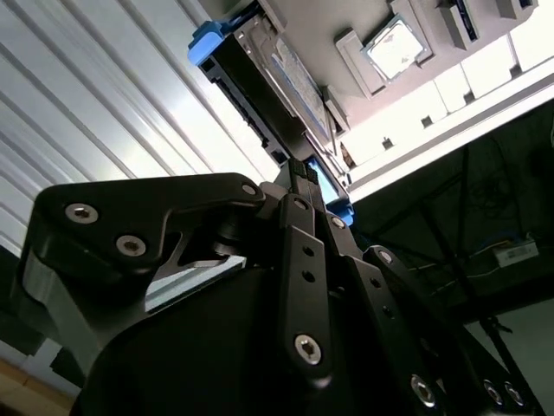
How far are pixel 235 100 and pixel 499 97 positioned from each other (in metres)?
0.265

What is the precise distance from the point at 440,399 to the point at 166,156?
331 millimetres

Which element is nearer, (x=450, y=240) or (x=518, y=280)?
(x=450, y=240)

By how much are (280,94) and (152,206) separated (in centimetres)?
9.8

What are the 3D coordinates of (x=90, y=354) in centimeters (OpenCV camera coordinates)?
(-3.5, 2.8, 6.3)

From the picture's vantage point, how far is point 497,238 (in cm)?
136.6

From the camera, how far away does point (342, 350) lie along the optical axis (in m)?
0.077

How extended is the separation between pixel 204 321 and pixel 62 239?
3.3 cm

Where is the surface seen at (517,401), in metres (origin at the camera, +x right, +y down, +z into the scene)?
(0.057, 0.046, 0.080)

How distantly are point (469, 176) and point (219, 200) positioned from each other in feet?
4.346

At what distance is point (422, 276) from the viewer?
1.480 meters

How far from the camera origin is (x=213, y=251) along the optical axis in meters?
0.115

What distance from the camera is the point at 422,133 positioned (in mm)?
325

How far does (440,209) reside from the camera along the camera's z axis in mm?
1281

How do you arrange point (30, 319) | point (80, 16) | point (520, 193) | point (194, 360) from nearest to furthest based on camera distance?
1. point (194, 360)
2. point (30, 319)
3. point (80, 16)
4. point (520, 193)

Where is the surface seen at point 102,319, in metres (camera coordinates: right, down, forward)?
(-0.034, 0.022, 0.067)

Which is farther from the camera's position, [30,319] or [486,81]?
[486,81]

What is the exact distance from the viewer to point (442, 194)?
1245mm

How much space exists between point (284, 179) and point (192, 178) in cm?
5.7

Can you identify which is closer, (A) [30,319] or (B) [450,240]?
(A) [30,319]

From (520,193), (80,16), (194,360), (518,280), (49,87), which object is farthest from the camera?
(518,280)

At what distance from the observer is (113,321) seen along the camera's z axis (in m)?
0.067

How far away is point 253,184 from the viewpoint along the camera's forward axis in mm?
119
